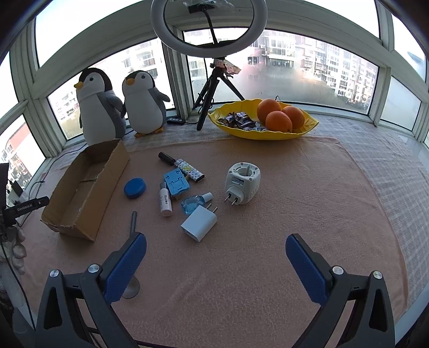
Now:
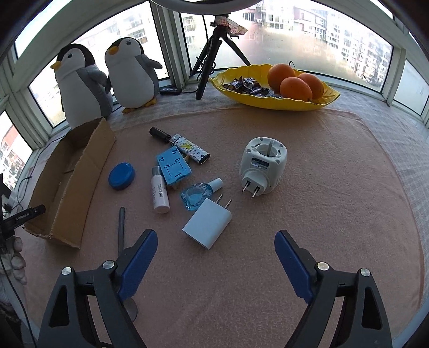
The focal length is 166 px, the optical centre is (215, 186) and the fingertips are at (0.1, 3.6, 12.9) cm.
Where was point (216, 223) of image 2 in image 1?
[205, 223]
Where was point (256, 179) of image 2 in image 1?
[235, 192]
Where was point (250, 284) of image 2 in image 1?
[228, 269]
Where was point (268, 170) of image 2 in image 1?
[244, 186]
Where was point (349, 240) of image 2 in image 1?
[314, 241]
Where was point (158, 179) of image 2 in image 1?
[164, 191]
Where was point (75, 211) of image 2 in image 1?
[95, 211]
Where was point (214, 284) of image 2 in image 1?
[201, 267]
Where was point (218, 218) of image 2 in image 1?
[206, 219]
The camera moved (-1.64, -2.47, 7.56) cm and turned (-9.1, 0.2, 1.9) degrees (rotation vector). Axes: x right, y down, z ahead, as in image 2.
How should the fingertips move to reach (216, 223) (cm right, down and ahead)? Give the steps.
In image 1: (205, 223)
Lens distortion: small
Corrected for the turn = (205, 223) rotated by (9.1, -0.2, -1.9) degrees = (205, 196)
Disparity in y = 196 - 223 = -27 px
Pixels from centre = 196 - 186 = 10 px
Depth = (focal length * move down - pixels from centre * move ahead) / disparity = (166 * (-2.47) - 10 * 7.56) / (-27) = (-410.02 - 75.6) / (-27) = -485.62 / (-27) = 18.0 cm
Right of the camera = (x - centre x) * depth / focal length = (216 - 215) * 18.0 / 166 = 0.1 cm
Down from the camera = (y - centre y) * depth / focal length = (223 - 186) * 18.0 / 166 = 4.0 cm
Offset = (right, down, depth) - fingertips = (0.1, 4.0, 18.0) - (0.1, 3.6, 12.9) = (0.0, 0.4, 5.1) cm
Between the fingers? no
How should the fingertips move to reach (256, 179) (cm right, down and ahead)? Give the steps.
In image 1: (235, 192)
Lens distortion: small
Corrected for the turn = (235, 192) rotated by (9.1, -0.2, -1.9) degrees = (234, 165)
Disparity in x = 234 - 256 = -22 px
Pixels from centre = 234 - 215 = 19 px
Depth = (focal length * move right - pixels from centre * move ahead) / disparity = (166 * (-1.64) - 19 * 7.56) / (-22) = (-272.24 - 143.64) / (-22) = -415.88 / (-22) = 18.9 cm
Right of the camera = (x - centre x) * depth / focal length = (256 - 215) * 18.9 / 166 = 4.7 cm
Down from the camera = (y - centre y) * depth / focal length = (179 - 186) * 18.9 / 166 = -0.8 cm
Offset = (right, down, depth) - fingertips = (4.7, -0.8, 18.9) - (0.1, 3.6, 12.9) = (4.6, -4.4, 6.0) cm
Between the fingers? no
